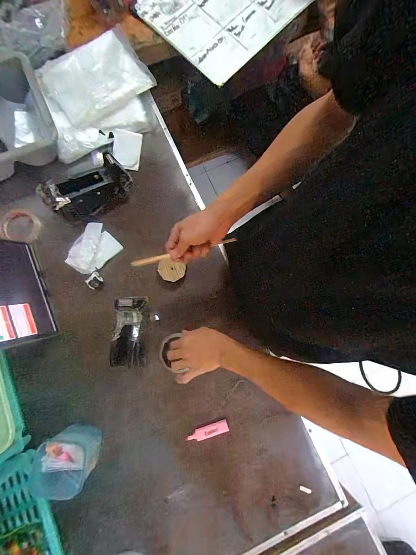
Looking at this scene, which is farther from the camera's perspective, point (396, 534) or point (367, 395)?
point (396, 534)

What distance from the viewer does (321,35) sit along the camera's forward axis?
2.547ft

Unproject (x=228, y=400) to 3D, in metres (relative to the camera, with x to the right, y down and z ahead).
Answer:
(0.049, 0.296, 0.594)

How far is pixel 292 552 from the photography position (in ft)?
1.780

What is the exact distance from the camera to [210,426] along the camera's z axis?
0.577m

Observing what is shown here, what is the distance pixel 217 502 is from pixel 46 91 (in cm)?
111.5

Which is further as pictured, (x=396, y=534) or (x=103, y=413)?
(x=396, y=534)

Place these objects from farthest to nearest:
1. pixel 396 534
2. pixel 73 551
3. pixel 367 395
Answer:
pixel 396 534
pixel 73 551
pixel 367 395

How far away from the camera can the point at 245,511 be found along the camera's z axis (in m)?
0.553

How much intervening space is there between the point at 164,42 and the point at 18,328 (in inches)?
36.46

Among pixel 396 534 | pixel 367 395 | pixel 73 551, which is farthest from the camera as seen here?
pixel 396 534

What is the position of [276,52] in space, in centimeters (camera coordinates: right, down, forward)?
(21.9, -72.4, 79.1)

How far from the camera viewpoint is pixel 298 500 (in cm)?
56.1

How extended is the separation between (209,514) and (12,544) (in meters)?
0.403

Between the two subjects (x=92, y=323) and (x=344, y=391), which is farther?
(x=92, y=323)

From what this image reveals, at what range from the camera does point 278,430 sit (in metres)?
0.589

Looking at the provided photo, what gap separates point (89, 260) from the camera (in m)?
0.594

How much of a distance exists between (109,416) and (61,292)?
318 mm

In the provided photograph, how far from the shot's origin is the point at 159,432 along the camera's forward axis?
574 millimetres

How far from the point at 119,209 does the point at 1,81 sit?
15.88 inches

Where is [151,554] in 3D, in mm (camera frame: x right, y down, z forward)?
(-123, 599, 533)

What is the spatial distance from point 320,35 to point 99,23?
2.352 feet

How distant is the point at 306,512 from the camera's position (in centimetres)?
55.6
